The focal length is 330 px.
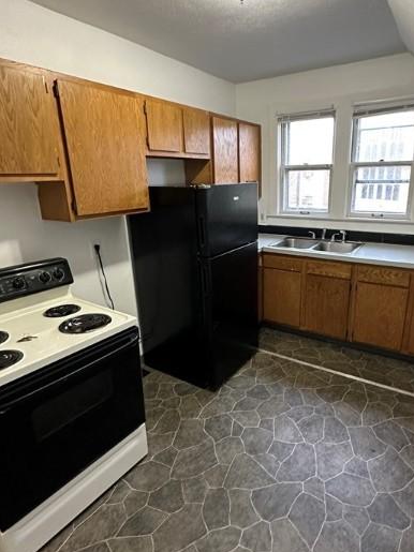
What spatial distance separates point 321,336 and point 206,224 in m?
1.72

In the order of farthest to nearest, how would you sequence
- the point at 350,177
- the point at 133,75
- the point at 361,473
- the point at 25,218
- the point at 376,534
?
the point at 350,177, the point at 133,75, the point at 25,218, the point at 361,473, the point at 376,534

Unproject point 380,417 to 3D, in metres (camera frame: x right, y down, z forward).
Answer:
(1.18, 0.96, 2.12)

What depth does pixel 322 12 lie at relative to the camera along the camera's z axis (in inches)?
77.5

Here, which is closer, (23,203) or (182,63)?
(23,203)

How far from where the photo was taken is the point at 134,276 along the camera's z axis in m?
2.80

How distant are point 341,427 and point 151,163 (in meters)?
2.43

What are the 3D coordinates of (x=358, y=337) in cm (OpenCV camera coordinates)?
(139, 55, 285)

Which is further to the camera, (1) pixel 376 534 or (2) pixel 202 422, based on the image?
(2) pixel 202 422

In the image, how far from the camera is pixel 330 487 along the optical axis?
170cm

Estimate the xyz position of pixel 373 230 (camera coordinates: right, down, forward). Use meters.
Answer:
(1.68, -0.45, 3.11)

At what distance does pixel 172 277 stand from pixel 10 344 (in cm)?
115

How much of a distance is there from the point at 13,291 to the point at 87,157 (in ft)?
2.80

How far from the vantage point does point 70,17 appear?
7.03ft

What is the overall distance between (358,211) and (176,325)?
2159 millimetres

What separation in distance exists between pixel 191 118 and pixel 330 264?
168 cm

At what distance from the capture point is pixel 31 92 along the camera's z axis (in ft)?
5.51

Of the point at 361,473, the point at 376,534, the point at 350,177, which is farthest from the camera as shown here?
the point at 350,177

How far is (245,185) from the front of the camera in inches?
101

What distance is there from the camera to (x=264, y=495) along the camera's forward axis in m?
1.70

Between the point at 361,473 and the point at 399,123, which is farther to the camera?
the point at 399,123

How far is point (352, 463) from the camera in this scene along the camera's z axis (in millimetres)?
1821

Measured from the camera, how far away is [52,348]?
154cm
